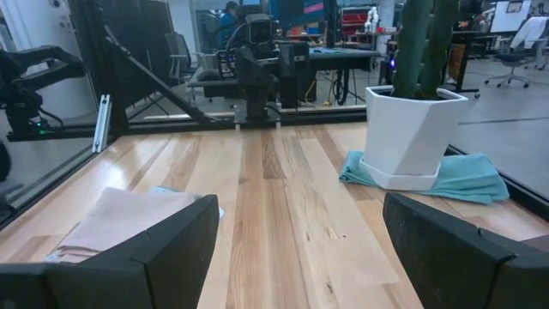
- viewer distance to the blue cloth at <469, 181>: 40.3 centimetres.
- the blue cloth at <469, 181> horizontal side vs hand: Right.
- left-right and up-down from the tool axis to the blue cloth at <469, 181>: 27.2 centimetres to the right, then 12.0 centimetres down.
